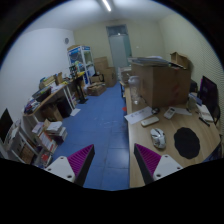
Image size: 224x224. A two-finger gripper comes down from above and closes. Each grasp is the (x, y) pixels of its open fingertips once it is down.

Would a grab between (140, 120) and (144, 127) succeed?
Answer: No

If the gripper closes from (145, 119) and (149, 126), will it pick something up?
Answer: Yes

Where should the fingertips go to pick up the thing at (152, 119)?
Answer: [[148, 118], [152, 125]]

